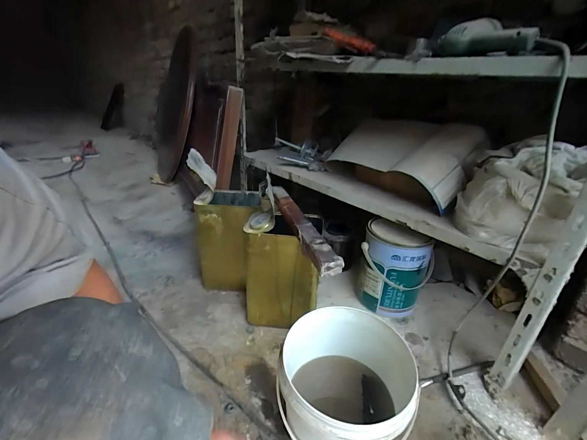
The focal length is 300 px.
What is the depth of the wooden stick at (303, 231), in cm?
62.2
